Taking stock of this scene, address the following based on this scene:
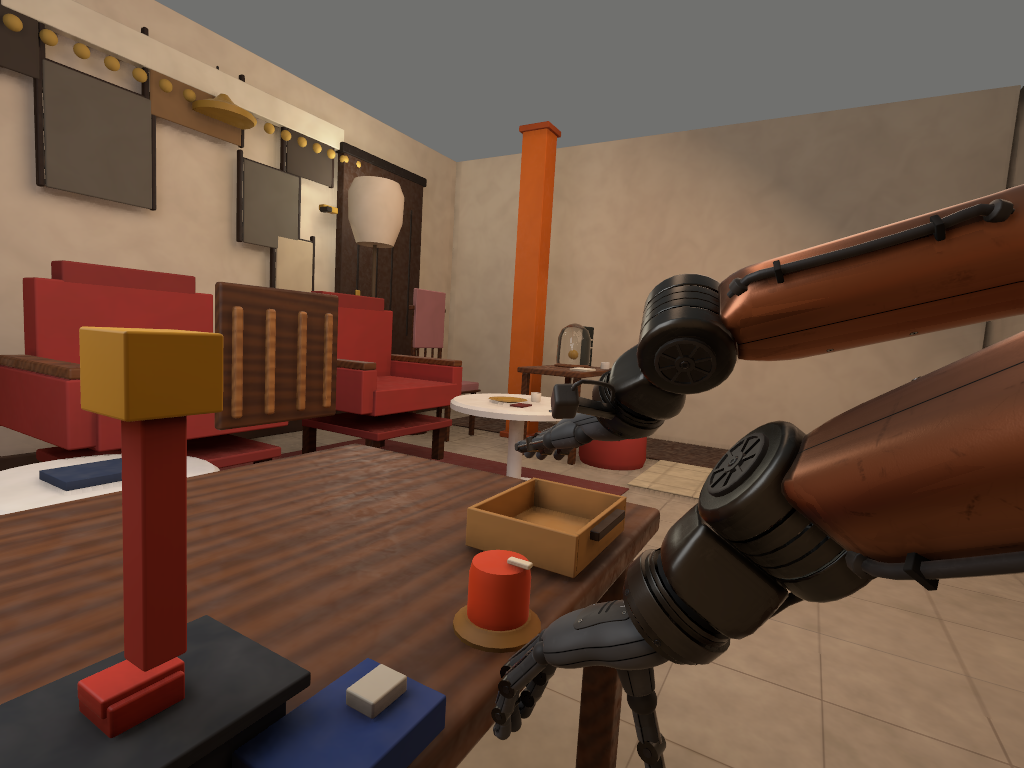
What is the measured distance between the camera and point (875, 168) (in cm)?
480.7

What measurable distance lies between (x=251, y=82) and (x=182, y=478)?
5405 millimetres

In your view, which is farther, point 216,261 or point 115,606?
point 216,261

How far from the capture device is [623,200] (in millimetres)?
5995

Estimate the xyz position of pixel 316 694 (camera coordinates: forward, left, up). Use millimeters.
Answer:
(421, 159, -252)

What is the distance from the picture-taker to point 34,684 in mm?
455

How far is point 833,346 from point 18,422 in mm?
3280

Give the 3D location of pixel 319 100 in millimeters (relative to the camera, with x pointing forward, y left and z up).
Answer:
(5141, 1909, 2812)

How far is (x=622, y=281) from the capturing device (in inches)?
238.30

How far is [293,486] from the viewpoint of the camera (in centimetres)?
104.2

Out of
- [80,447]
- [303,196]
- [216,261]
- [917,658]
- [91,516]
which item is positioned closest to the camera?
[91,516]

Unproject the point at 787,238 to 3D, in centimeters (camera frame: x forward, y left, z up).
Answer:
(519.2, -275.9, 145.7)

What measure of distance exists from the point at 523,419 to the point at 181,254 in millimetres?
3212

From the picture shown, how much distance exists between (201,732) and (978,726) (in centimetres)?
219.5

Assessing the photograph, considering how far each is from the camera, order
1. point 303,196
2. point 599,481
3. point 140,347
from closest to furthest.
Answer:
point 140,347, point 599,481, point 303,196

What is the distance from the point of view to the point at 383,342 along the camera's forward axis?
455.6 centimetres

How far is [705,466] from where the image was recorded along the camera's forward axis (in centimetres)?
463.9

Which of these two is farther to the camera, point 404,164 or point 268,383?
point 404,164

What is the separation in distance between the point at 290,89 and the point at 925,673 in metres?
5.995

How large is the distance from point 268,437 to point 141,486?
197.63 inches

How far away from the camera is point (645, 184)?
5861 millimetres

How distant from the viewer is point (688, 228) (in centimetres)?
565.6

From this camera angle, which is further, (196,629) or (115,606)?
(115,606)
